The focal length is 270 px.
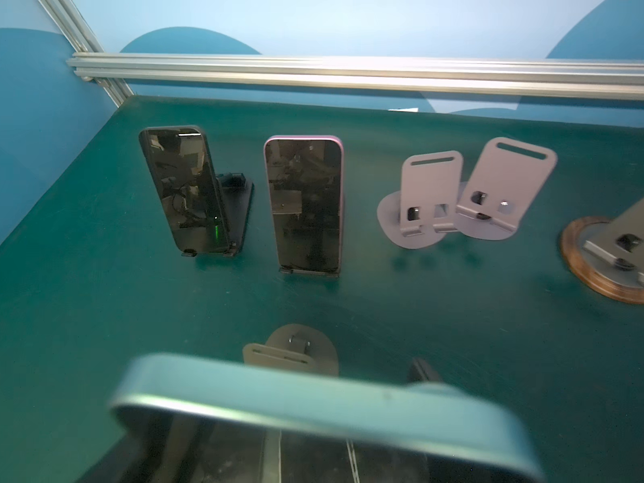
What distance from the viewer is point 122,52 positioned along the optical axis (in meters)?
0.48

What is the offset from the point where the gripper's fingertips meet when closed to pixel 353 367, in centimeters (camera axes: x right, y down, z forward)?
(4.0, 7.3, 18.8)

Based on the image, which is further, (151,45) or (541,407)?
(151,45)

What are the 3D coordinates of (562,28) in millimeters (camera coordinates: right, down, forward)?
(292, -243, 340)

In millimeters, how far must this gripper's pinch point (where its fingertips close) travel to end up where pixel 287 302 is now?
224

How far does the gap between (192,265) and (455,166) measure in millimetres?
325

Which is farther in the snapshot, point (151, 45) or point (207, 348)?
point (151, 45)

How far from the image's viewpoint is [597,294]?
0.31 metres

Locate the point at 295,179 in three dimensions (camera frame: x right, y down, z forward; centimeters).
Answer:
(-2.5, -5.5, 24.8)

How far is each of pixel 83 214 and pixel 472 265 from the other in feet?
1.82

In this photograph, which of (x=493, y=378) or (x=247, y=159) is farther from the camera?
(x=247, y=159)

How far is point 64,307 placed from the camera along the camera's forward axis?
32.6 centimetres

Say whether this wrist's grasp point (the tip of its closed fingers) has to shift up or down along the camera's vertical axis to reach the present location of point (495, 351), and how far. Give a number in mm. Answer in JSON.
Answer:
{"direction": "down", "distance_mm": 55}

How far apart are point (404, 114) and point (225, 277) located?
1.228ft

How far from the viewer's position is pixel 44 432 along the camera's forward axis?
10.51 inches

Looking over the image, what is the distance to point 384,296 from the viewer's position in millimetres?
316

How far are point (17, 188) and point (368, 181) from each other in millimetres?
586

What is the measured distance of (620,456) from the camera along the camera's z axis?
0.25m

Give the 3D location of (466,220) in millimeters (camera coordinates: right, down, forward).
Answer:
(178, -26, 354)

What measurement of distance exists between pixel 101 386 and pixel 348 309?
0.919ft

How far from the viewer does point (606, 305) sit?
0.30 m

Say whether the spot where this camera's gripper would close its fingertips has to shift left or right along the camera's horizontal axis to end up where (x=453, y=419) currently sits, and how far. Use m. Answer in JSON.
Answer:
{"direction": "right", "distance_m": 0.029}

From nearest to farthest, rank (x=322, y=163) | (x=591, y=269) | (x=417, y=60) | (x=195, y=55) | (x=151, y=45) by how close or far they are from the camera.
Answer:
1. (x=322, y=163)
2. (x=591, y=269)
3. (x=417, y=60)
4. (x=195, y=55)
5. (x=151, y=45)

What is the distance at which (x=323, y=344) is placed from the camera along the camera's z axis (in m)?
0.29

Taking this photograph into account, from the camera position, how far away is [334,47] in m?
0.41

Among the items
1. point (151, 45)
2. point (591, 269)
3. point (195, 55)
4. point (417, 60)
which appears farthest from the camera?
point (151, 45)

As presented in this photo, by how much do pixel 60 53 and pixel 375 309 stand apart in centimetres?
68.4
